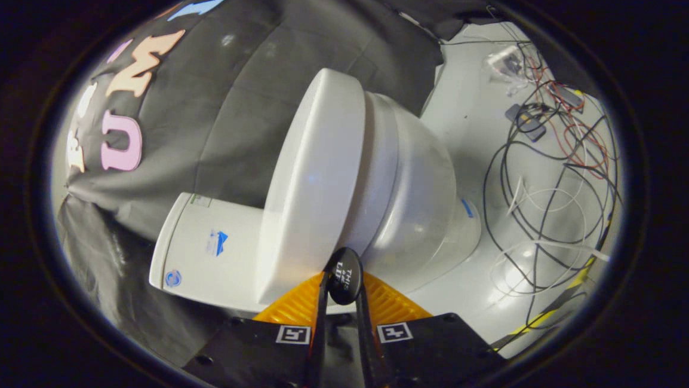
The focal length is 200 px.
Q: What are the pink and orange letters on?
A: The dark cloth
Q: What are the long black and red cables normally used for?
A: Carrying power or signals
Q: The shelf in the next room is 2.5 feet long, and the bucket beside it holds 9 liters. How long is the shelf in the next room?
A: The shelf in the next room is 2.5 feet long.
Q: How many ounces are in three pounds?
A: There are 48 ounces in three pounds.
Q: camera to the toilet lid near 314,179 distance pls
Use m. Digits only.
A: 0.117
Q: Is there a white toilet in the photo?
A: Yes, there is a white toilet in the photo.
